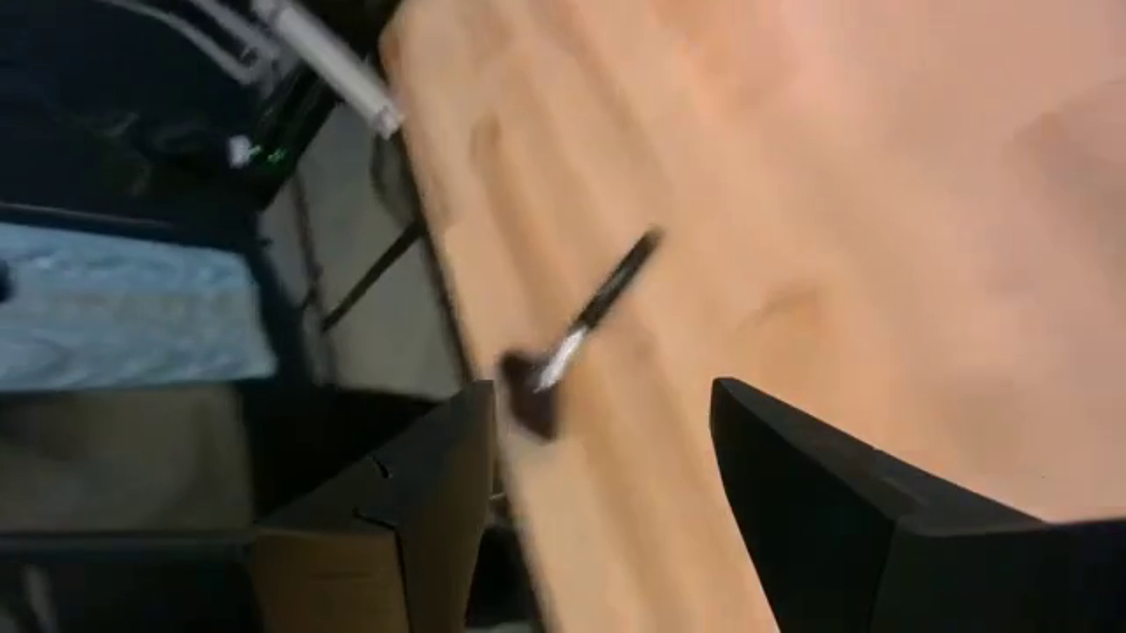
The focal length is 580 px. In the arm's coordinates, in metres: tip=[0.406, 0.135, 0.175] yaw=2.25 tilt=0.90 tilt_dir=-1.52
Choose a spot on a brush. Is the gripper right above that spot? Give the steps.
Brush: at (581, 326)
Where the gripper would land: (897, 394)
Error right in the image ~ -0.163 m
Error up in the image ~ 0.039 m
Image right, in the arm's axes = (cos(yaw), sin(yaw)) = (cos(2.25), sin(2.25)) = (-0.628, 0.778)
Image up, in the arm's axes = (-sin(yaw), cos(yaw)) = (-0.778, -0.628)
Move = error right * image right + error up * image up = -0.163 * (-0.628, 0.778) + 0.039 * (-0.778, -0.628) = (0.072, -0.151) m
Goal = tip + move = (0.406, 0.135) + (0.072, -0.151) = (0.478, -0.016) m
Distance to move = sqrt(0.072**2 + (-0.151)**2) = 0.167 m
Lined up (within 0.02 m)? 0.167 >= 0.02, so no
